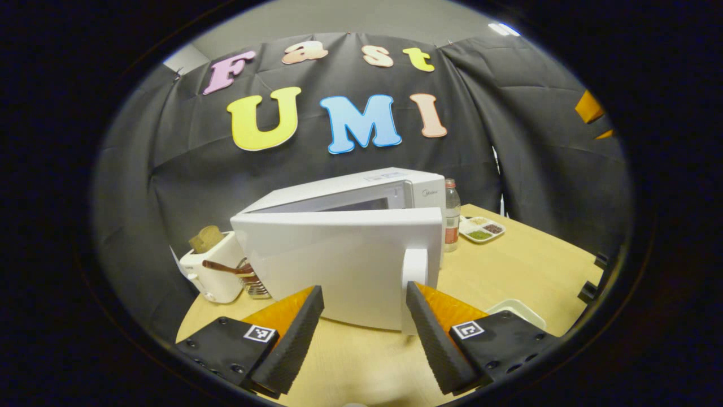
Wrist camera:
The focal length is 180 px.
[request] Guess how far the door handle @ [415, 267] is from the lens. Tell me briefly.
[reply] 14.6cm, roughly.
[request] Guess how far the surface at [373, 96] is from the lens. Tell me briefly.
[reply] 74.0cm, roughly.
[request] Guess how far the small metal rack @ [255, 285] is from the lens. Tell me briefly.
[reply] 38.4cm, roughly.
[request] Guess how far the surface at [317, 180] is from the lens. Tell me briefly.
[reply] 75.1cm, roughly.
